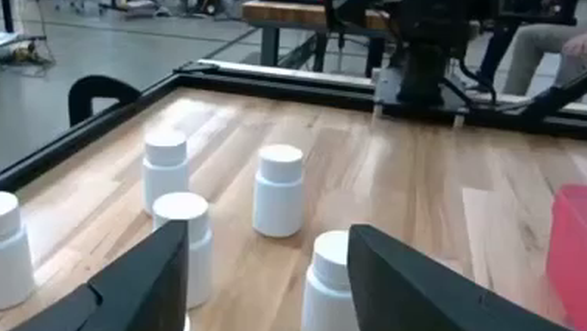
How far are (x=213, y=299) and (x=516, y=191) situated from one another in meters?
0.344

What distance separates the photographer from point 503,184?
0.554 metres

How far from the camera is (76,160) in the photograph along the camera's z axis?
1.720 feet

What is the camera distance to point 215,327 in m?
0.323

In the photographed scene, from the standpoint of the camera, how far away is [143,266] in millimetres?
79

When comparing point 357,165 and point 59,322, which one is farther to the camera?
point 357,165

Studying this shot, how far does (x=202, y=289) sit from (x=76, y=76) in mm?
3234

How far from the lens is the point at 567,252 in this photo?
37.5cm

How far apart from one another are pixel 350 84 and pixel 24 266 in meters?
0.585

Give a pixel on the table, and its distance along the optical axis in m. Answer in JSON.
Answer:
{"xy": [429, 205], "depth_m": 0.498}

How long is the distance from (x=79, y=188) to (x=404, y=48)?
1.473ft

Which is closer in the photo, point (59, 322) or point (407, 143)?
point (59, 322)

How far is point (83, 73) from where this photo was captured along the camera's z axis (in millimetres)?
3250

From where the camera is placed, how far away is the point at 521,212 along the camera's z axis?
50.0 cm

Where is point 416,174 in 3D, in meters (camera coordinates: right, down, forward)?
(0.130, 0.010, 0.559)

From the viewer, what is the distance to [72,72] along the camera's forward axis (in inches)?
129.22

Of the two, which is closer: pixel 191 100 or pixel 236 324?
pixel 236 324

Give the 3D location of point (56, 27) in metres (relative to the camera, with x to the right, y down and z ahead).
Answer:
(-2.091, -1.226, 4.211)
